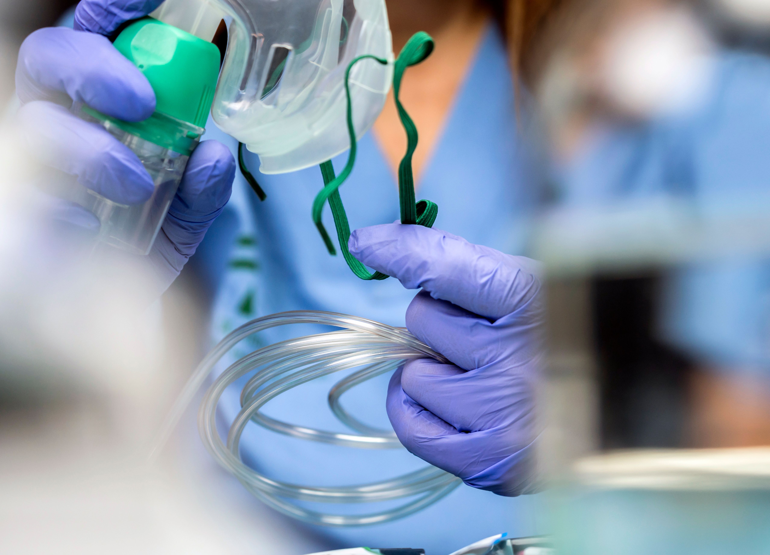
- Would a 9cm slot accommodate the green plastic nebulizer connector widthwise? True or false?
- true
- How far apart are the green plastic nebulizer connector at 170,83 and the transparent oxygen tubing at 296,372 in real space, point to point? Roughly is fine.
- ~13cm
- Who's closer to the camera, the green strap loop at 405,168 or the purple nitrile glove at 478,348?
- the green strap loop
